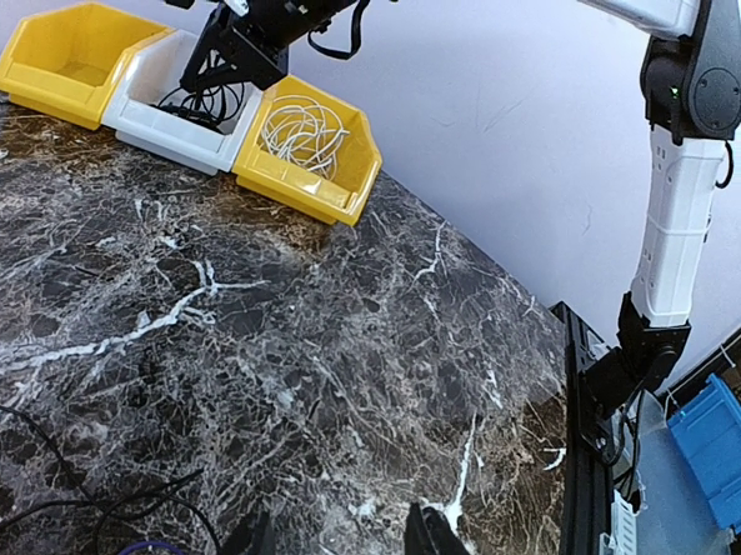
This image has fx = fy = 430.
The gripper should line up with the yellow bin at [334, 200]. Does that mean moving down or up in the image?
up

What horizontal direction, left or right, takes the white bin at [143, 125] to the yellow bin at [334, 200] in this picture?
right

